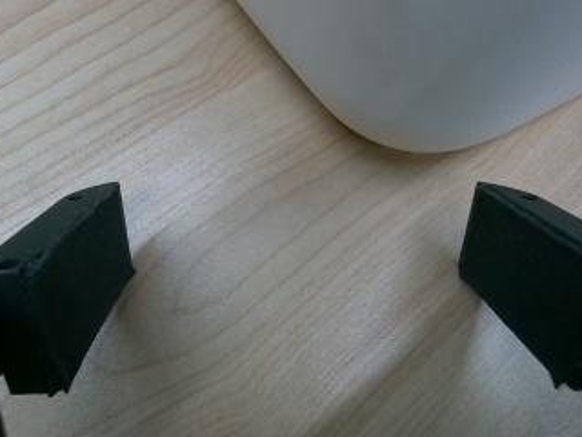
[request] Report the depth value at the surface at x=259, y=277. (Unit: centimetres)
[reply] ~12.8cm.
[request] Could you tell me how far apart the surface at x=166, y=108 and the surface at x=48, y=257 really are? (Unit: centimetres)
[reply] ~9.1cm.
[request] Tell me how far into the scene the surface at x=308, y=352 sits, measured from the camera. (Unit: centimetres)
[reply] ~12.3cm.
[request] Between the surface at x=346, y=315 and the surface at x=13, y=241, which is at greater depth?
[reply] The surface at x=346, y=315.
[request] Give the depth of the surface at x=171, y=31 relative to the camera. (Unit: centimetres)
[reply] ~15.0cm.
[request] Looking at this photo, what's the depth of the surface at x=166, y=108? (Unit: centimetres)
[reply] ~14.0cm.
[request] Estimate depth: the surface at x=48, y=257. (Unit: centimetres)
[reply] ~6.3cm.
